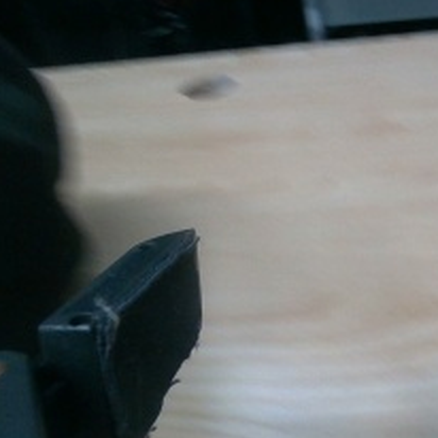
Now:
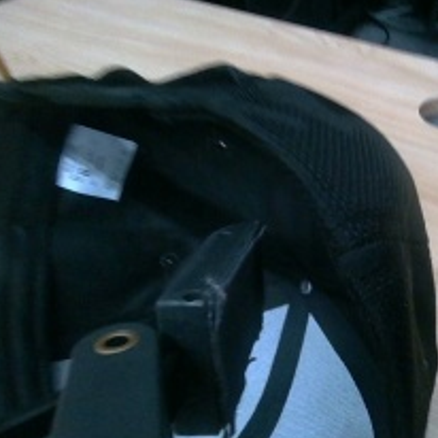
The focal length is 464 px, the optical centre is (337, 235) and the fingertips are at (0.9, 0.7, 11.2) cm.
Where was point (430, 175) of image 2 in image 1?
[191, 133]
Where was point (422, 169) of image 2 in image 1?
[183, 131]
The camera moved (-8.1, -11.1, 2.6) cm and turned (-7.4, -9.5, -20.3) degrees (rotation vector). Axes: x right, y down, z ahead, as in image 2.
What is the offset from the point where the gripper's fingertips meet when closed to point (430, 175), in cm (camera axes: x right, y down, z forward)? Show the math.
Same point in image 1: (191, 133)
Lens distortion: small
With the camera's turn undone = (191, 133) rotated by (7.4, 9.5, 20.3) degrees = (321, 41)
Shift in y = 41 − 175 = -134 px
Pixels from centre = 41 − 235 = -194 px
Depth = (focal length × move down − pixels from centre × move ahead) / shift = (464 × (-11.1) − (-194) × 2.6) / (-134) = (-5150.4 − (-504.4)) / (-134) = -4646 / (-134) = 34.7 cm
Right of the camera = (x − centre x) × depth / focal length = (430 − 337) × 34.7 / 464 = 7.0 cm
Down from the camera = (y − centre y) × depth / focal length = (175 − 235) × 34.7 / 464 = -4.5 cm
From the fingertips = (right, down, depth) − fingertips = (7.0, -4.5, 34.7) − (0.9, 0.7, 11.2) = (6.1, -5.2, 23.5) cm
Between the fingers? no
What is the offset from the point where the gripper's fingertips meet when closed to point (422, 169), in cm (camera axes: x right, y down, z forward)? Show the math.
Same point in image 1: (183, 131)
Lens distortion: small
With the camera's turn undone = (183, 131) rotated by (7.4, 9.5, 20.3) degrees = (314, 37)
Shift in y = 37 − 169 = -132 px
Pixels from centre = 37 − 235 = -198 px
Depth = (focal length × move down − pixels from centre × move ahead) / shift = (464 × (-11.1) − (-198) × 2.6) / (-132) = (-5150.4 − (-514.8)) / (-132) = -4635.6 / (-132) = 35.1 cm
Right of the camera = (x − centre x) × depth / focal length = (422 − 337) × 35.1 / 464 = 6.4 cm
Down from the camera = (y − centre y) × depth / focal length = (169 − 235) × 35.1 / 464 = -5.0 cm
From the fingertips = (right, down, depth) − fingertips = (6.4, -5.0, 35.1) − (0.9, 0.7, 11.2) = (5.5, -5.7, 23.9) cm
Between the fingers? no
